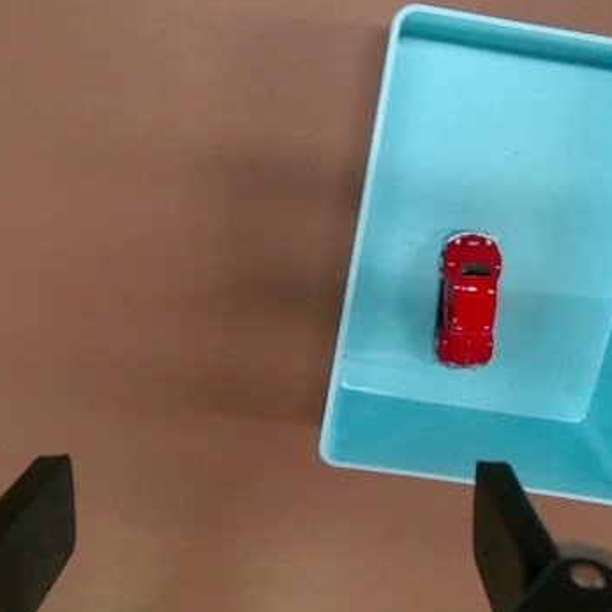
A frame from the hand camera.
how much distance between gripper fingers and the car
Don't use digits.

thirty-eight centimetres

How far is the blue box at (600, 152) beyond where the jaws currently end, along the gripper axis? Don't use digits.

thirty-seven centimetres

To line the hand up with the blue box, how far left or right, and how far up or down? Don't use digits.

right: twenty-three centimetres; up: eight centimetres

